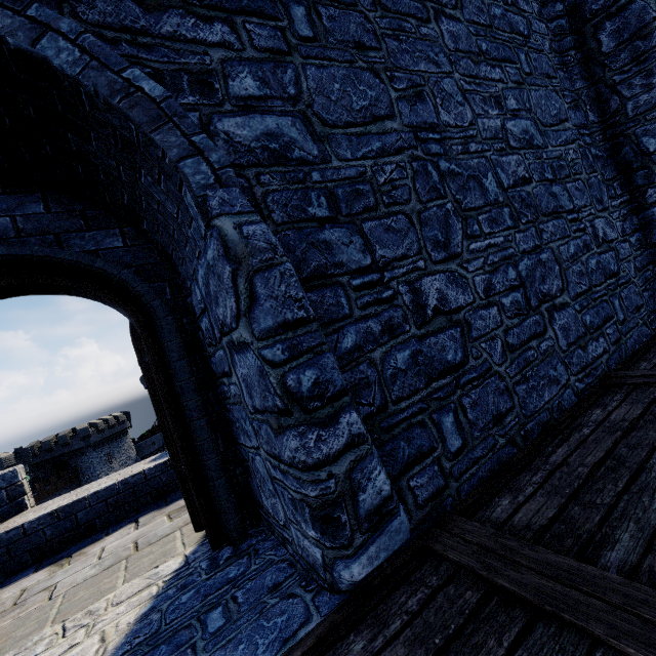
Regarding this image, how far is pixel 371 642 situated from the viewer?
5.50 feet

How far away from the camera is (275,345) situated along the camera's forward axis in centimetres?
181

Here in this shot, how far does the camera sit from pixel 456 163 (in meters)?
3.30

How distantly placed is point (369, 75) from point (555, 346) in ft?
10.7

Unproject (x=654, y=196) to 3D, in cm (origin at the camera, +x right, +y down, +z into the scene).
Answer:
(499, -201, 501)

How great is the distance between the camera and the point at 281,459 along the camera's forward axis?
78.5 inches

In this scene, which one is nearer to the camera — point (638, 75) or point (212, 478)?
point (212, 478)

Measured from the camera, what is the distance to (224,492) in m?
2.86

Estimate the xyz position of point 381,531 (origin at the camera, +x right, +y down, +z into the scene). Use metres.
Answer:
(0.31, 1.17, 1.88)

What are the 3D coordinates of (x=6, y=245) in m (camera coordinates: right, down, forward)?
(-2.54, -0.65, 2.59)

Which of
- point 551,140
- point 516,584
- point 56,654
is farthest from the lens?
point 551,140

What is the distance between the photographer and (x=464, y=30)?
12.7 feet

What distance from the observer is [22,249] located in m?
2.53

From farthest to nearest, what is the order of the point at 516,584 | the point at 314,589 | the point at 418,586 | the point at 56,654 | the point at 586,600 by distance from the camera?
the point at 56,654 > the point at 314,589 > the point at 418,586 > the point at 516,584 > the point at 586,600

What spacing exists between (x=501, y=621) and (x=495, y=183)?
12.1 ft

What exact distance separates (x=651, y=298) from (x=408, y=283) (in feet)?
15.5

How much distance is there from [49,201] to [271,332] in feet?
8.27

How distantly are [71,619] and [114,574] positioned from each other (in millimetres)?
488

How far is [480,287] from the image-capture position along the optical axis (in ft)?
10.2

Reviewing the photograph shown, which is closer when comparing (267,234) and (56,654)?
(267,234)

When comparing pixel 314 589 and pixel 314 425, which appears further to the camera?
pixel 314 589

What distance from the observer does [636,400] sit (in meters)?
3.15

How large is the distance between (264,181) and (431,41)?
285 centimetres
